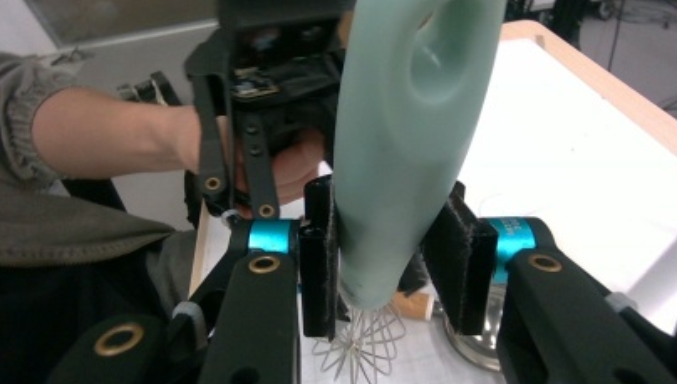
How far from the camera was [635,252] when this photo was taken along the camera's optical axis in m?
0.297

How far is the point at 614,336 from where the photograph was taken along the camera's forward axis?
50 mm

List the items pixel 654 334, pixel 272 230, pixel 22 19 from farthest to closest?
pixel 22 19 → pixel 272 230 → pixel 654 334

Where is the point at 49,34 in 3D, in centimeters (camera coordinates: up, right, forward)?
(102.2, -187.4, 236.9)

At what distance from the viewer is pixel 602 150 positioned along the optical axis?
397 millimetres

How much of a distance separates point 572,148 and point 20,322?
1.881 feet

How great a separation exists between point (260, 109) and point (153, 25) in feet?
9.281

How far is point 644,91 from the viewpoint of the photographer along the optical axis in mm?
1531

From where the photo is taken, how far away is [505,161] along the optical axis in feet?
1.322

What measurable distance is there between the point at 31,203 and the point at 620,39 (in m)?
2.443

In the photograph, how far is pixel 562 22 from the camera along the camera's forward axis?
1.226 meters

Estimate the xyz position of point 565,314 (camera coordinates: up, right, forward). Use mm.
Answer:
(-19, 34, 54)

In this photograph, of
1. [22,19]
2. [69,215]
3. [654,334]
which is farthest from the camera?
[22,19]

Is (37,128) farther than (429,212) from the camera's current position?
Yes

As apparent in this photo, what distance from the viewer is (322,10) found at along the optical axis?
0.466 feet

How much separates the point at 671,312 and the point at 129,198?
154.6cm

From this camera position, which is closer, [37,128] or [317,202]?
[317,202]

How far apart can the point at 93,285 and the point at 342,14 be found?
0.391 m

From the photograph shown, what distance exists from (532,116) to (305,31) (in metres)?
0.401

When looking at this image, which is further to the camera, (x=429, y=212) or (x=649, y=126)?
(x=649, y=126)

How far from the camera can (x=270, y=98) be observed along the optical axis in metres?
0.151

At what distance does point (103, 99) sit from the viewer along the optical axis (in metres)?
0.342

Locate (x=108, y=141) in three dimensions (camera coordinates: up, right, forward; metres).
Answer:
(0.045, -0.206, 0.327)
